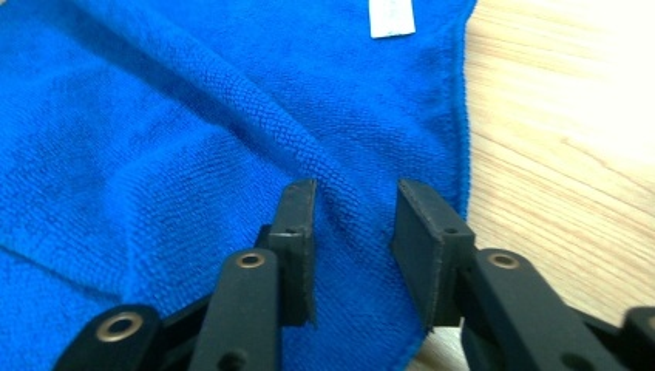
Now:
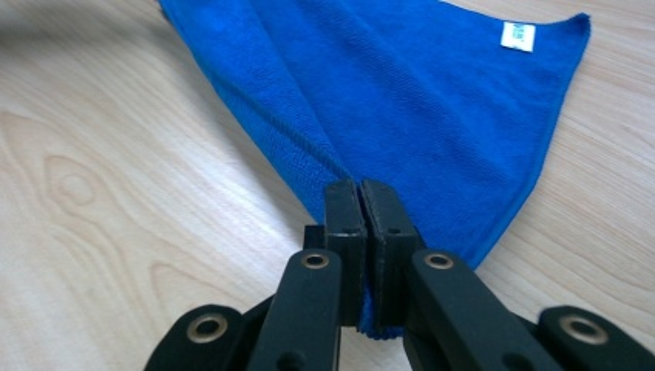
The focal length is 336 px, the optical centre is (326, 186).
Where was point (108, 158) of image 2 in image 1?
out of view
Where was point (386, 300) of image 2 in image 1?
on the gripper
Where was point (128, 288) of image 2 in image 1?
out of view
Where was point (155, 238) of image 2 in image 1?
out of view
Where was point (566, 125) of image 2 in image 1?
[480, 151]
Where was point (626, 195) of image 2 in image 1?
[579, 268]
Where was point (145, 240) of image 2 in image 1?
out of view
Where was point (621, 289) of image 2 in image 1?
out of view
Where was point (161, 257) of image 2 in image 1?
out of view
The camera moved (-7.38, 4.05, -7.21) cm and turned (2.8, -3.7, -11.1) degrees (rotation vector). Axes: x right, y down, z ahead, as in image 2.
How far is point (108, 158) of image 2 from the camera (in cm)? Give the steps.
Same point in image 1: out of view, so can't triangulate
Depth ≈ 18.3 cm
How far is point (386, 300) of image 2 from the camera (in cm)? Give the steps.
Same point in image 1: it moves with the camera, so can't triangulate
Depth ≈ 7.9 cm
